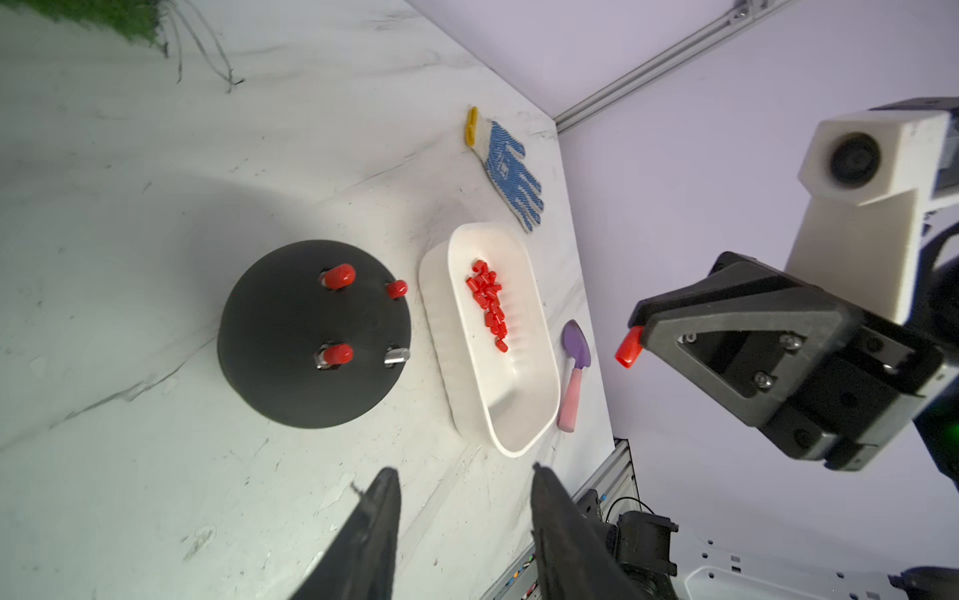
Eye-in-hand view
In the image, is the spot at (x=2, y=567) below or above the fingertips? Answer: below
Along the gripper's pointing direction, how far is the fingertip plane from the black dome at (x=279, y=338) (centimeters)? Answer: approx. 8.8 centimeters
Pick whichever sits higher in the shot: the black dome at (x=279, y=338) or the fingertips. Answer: the black dome at (x=279, y=338)
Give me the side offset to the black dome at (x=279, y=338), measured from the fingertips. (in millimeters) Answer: left: 102 millimeters
